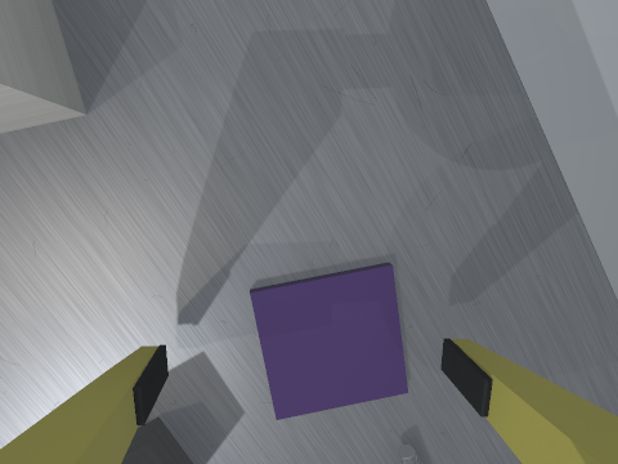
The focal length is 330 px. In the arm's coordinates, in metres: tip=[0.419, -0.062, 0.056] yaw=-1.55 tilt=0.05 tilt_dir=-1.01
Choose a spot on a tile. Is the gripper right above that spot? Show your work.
Tile: pixel (331, 340)
Spot straight below the gripper: (300, 340)
Offset right in the picture ≈ 0.011 m
Offset up in the picture ≈ -0.001 m
Picture right, in the arm's axes = (cos(yaw), sin(yaw)) = (cos(-1.55), sin(-1.55)) = (0.021, -1.000)
Picture up, in the arm's axes = (-sin(yaw), cos(yaw)) = (1.000, 0.021)
Move = offset right * picture right + offset up * picture up = 0.011 * (0.021, -1.000) + (-0.001) * (1.000, 0.021) = (-0.001, -0.011) m
Goal = tip + move = (0.419, -0.062) + (-0.001, -0.011) = (0.418, -0.073) m
Length of the move = sqrt((-0.001)^2 + (-0.011)^2) = 0.011 m
Lined up (within 0.02 m)? 0.011 < 0.02, so yes
